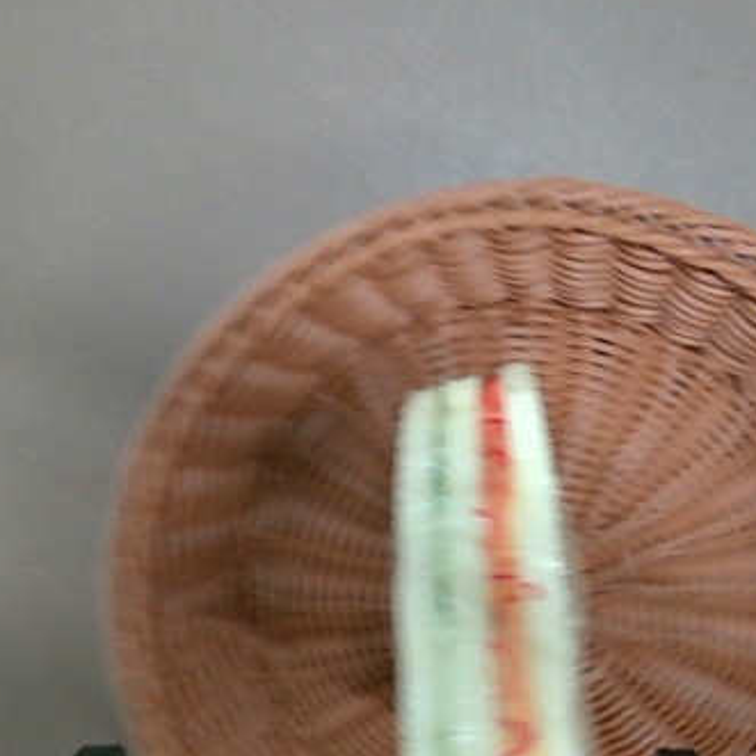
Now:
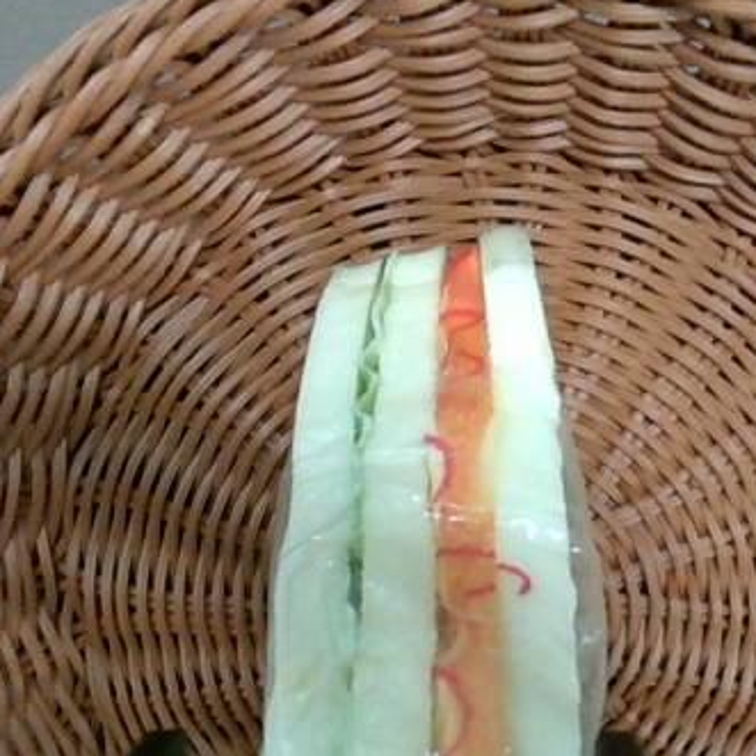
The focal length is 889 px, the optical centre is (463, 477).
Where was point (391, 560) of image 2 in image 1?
[462, 587]
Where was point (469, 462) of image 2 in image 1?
[502, 524]
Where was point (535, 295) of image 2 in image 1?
[537, 410]
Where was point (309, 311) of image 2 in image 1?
[394, 415]
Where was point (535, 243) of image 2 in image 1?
[538, 360]
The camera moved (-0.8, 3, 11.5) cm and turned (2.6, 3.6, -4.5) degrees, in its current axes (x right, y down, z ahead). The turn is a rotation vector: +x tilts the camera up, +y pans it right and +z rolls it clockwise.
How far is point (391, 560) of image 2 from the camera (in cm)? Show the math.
In image 1: (462, 587)
Lens distortion: small
Without the rotation = (462, 587) rotated by (-2.6, -3.6, 4.5) degrees = (396, 626)
Shift in y = 626 - 560 = 66 px
Pixels from centre = 626 - 477 = 149 px
Depth = (focal length × move down - pixels from centre × move ahead) / shift = (889 × 3 - 149 × 11.5) / 66 = (2667 - 1713.5) / 66 = 953.5 / 66 = 14.4 cm
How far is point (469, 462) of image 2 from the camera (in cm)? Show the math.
In image 1: (502, 524)
Lens distortion: small
Without the rotation = (502, 524) rotated by (-2.6, -3.6, 4.5) degrees = (441, 565)
Shift in y = 565 - 462 = 103 px
Pixels from centre = 565 - 477 = 88 px
Depth = (focal length × move down - pixels from centre × move ahead) / shift = (889 × 3 - 88 × 11.5) / 103 = (2667 - 1012) / 103 = 1655 / 103 = 16.1 cm
